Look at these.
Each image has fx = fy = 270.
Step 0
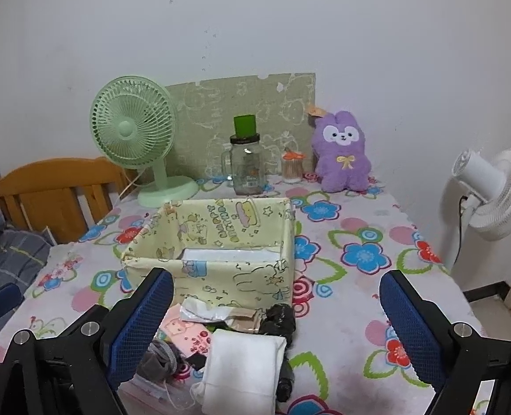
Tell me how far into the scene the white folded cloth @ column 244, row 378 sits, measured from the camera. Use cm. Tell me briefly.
Looks like 20.0 centimetres.
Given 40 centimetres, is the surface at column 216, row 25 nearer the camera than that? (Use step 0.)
nope
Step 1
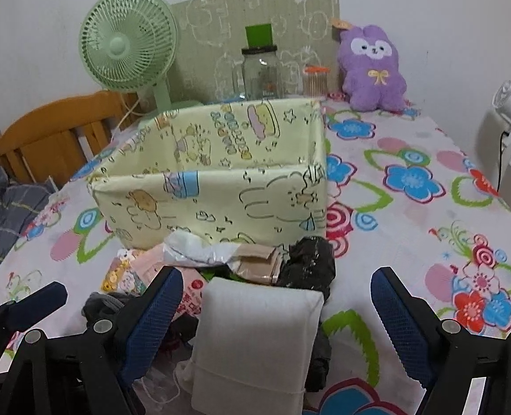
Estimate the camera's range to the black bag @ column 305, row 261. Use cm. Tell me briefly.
Roughly 16.5 centimetres from the viewpoint.
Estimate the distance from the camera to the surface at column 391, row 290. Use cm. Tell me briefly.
Close to 9.1 centimetres.
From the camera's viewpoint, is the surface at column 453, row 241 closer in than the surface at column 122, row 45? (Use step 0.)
nope
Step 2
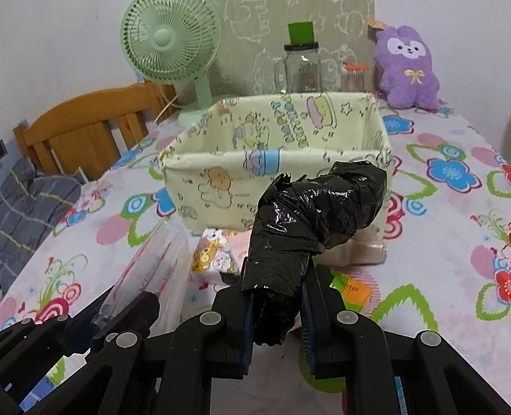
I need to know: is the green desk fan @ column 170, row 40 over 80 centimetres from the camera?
nope
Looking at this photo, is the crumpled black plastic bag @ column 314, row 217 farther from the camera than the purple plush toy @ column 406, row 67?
nope
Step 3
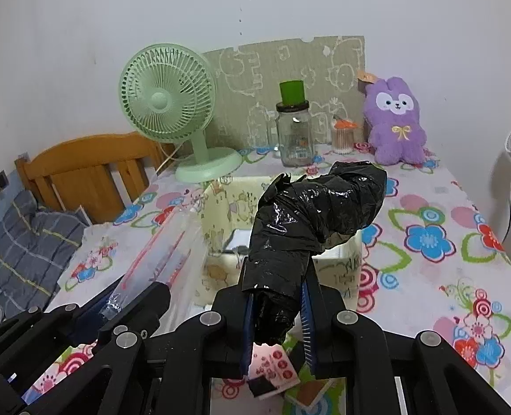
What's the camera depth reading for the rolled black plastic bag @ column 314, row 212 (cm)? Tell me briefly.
11.1 centimetres or so.
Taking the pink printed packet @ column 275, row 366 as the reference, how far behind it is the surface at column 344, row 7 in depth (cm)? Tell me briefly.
Roughly 27.5 centimetres farther from the camera.
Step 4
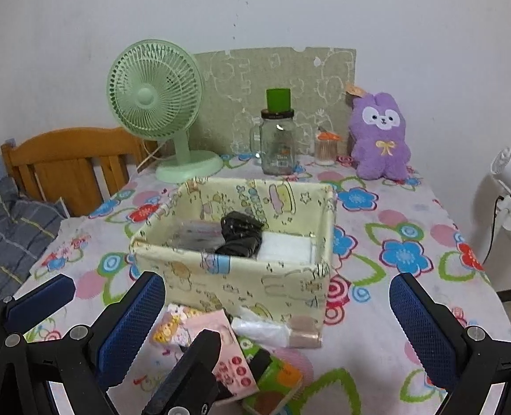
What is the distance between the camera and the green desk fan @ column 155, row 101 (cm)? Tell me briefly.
It's 46.2 centimetres away.
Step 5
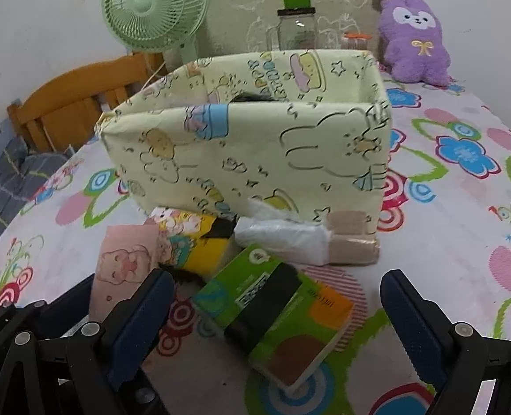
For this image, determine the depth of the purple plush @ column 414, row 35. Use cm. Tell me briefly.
35.5 centimetres.
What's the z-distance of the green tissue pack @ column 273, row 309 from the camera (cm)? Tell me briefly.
Estimated at 12.5 centimetres.
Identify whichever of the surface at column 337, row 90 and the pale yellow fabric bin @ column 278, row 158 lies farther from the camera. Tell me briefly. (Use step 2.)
The surface at column 337, row 90.
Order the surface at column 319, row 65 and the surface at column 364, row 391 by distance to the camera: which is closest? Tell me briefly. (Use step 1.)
Looks like the surface at column 364, row 391.
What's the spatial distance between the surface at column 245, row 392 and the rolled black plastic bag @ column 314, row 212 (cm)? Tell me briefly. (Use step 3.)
Around 20.7 centimetres, point to point.
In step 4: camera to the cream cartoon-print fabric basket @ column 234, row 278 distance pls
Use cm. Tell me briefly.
I'd estimate 23.0 centimetres.
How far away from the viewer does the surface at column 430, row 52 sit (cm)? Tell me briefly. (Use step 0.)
About 55.9 centimetres from the camera.
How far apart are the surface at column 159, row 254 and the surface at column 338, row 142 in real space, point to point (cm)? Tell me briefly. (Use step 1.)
Looks like 30.1 centimetres.
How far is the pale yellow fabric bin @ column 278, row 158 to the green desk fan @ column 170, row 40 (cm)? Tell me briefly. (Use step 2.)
They're about 38.8 centimetres apart.
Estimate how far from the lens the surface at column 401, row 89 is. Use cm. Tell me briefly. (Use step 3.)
Depth: 51.8 centimetres.
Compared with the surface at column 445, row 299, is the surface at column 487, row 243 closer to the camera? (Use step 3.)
nope
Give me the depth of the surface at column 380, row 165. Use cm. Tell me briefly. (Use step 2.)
That's 17.0 centimetres.
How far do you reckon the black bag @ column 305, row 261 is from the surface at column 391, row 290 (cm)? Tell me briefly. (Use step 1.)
Close to 7.7 centimetres.
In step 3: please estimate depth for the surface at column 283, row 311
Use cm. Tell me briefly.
9.2 centimetres from the camera.
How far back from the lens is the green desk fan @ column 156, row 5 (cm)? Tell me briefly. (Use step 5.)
It's roughly 33.6 centimetres from the lens.
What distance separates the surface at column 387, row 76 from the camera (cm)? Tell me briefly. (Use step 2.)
Roughly 46.8 centimetres from the viewpoint.
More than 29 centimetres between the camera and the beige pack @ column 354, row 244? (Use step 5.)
nope
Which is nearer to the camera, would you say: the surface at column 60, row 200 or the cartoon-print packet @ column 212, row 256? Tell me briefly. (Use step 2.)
Pretty sure it's the cartoon-print packet @ column 212, row 256.
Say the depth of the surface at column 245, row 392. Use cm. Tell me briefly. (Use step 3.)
Looks like 21.6 centimetres.
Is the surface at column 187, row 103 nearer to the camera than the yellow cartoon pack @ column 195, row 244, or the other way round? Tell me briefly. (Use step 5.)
It's the yellow cartoon pack @ column 195, row 244.
